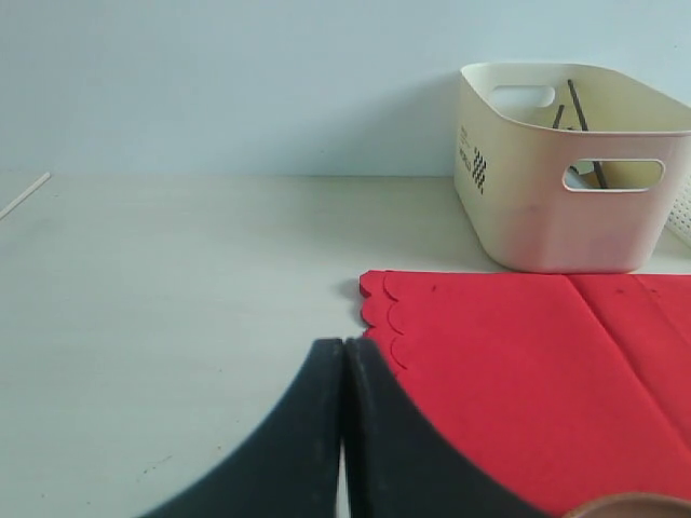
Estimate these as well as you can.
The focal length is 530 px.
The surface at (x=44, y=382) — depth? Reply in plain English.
The estimated depth of the surface at (x=44, y=382) from the camera is 14.6 inches.
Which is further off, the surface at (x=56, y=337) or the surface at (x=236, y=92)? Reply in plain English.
In this photo, of the surface at (x=56, y=337) and the surface at (x=236, y=92), the more distant one is the surface at (x=236, y=92).
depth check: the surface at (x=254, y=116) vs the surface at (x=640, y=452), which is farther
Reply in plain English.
As for the surface at (x=254, y=116) and the surface at (x=640, y=452), the farther away is the surface at (x=254, y=116).
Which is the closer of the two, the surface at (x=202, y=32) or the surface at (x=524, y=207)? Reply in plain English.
Between the surface at (x=524, y=207) and the surface at (x=202, y=32), the nearer to the camera turns out to be the surface at (x=524, y=207).
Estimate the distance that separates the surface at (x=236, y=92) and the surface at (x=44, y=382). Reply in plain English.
The surface at (x=236, y=92) and the surface at (x=44, y=382) sit about 14.2 inches from each other.
